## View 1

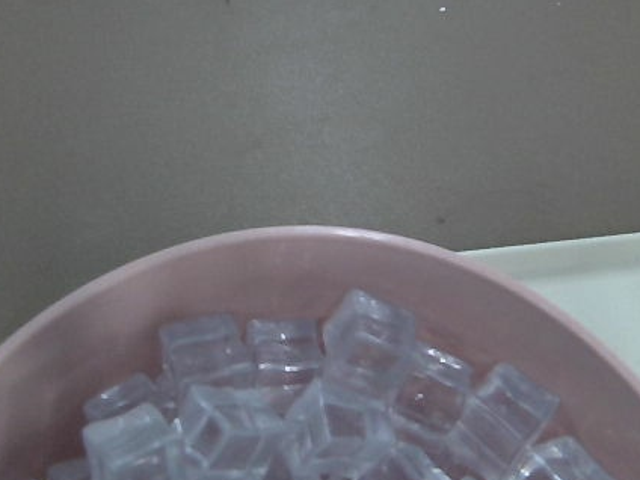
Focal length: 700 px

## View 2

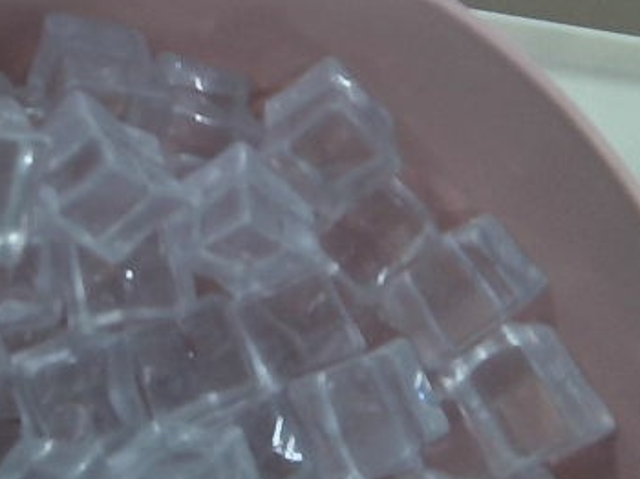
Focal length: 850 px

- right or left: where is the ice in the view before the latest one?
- Right.
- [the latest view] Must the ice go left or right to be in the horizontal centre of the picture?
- Left.
